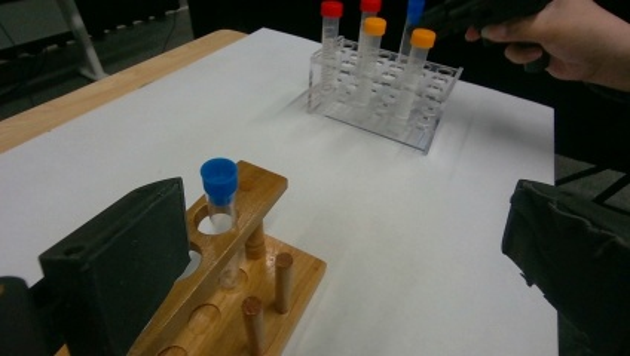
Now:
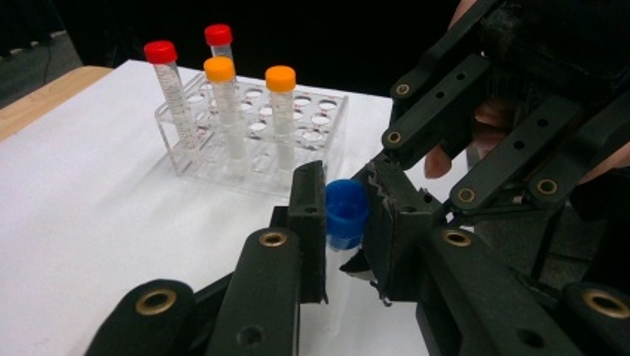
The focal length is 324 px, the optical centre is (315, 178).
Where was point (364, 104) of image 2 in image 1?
[462, 88]
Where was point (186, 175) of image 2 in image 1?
[315, 113]
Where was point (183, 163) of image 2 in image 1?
[316, 102]
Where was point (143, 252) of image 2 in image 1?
[286, 155]
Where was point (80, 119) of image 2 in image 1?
[231, 63]
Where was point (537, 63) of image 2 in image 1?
out of view
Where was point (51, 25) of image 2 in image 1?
[167, 5]
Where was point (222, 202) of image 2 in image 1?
[343, 135]
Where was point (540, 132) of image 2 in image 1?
moved
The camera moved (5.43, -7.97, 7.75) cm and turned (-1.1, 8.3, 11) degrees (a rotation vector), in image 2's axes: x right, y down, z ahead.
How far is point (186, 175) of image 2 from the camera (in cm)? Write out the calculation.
Same point in image 1: (315, 113)
Lens distortion: small
With the camera's turn undone = (315, 113) rotated by (1.1, -8.3, -11) degrees = (255, 111)
Shift in x = 255 - 186 = 69 px
Pixels from centre = 255 - 315 = -60 px
Depth = (focal length * move right - pixels from centre * move ahead) / shift = (324 * 5.43 - (-60) * 7.75) / 69 = (1759.32 - (-465)) / 69 = 2224.32 / 69 = 32.2 cm
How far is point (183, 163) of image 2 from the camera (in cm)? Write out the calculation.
Same point in image 1: (316, 102)
Lens distortion: small
With the camera's turn undone = (316, 102) rotated by (1.1, -8.3, -11) degrees = (253, 100)
Shift in x = 253 - 183 = 70 px
Pixels from centre = 253 - 315 = -62 px
Depth = (focal length * move right - pixels from centre * move ahead) / shift = (324 * 5.43 - (-62) * 7.75) / 70 = (1759.32 - (-480.5)) / 70 = 2239.82 / 70 = 32.0 cm
